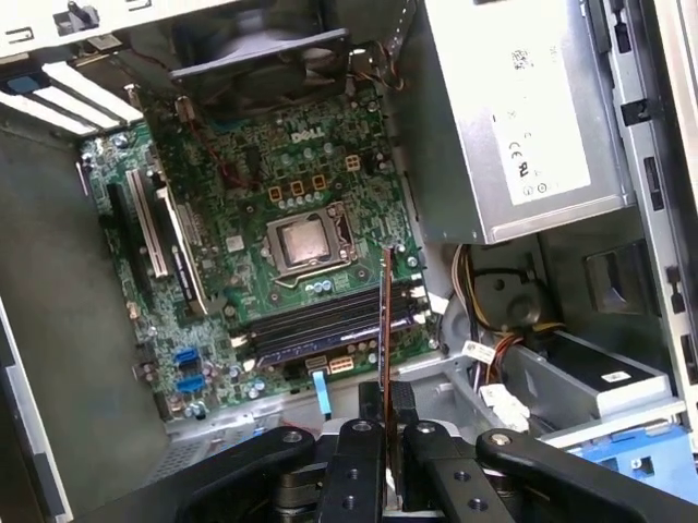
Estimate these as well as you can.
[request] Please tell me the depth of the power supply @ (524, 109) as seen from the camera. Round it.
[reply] The estimated depth of the power supply @ (524, 109) from the camera is 22 centimeters.
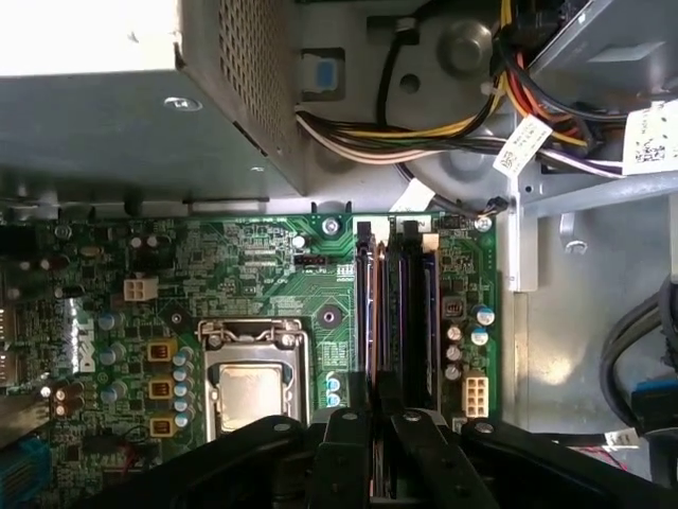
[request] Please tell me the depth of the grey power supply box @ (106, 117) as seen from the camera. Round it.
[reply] The estimated depth of the grey power supply box @ (106, 117) from the camera is 8 centimeters.
